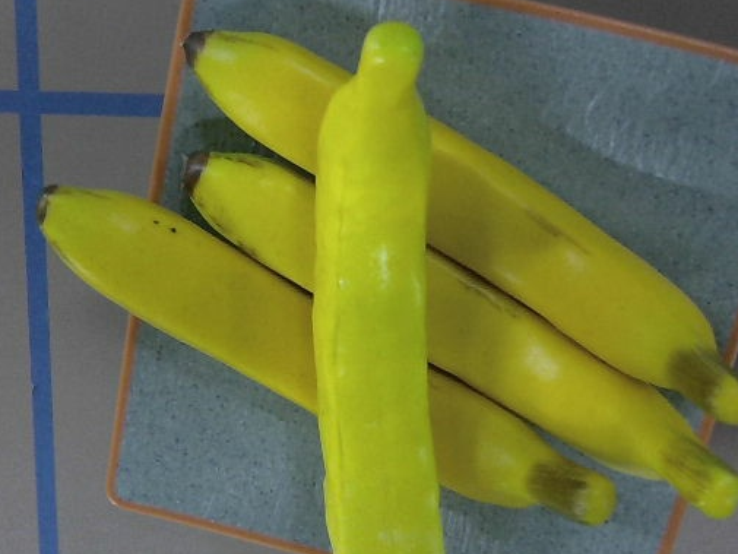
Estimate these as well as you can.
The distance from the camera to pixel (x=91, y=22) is 0.30 meters.
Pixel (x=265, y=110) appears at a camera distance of 0.22 meters.
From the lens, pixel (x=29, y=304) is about 0.33 meters away.
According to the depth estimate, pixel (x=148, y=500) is 0.26 meters from the camera.
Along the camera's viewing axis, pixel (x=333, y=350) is 0.16 meters out.
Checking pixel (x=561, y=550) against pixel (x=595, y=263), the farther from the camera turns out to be pixel (x=561, y=550).
